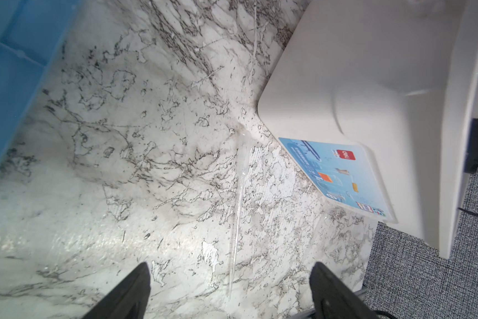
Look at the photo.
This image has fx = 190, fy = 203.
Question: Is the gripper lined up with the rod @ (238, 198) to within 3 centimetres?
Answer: no

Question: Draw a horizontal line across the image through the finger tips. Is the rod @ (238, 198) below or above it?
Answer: above

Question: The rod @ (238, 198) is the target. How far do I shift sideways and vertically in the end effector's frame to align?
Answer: right: 0.6 inches, down: 2.1 inches

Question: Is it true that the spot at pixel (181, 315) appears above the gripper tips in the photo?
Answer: no

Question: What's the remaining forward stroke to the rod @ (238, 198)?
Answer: about 5.3 inches

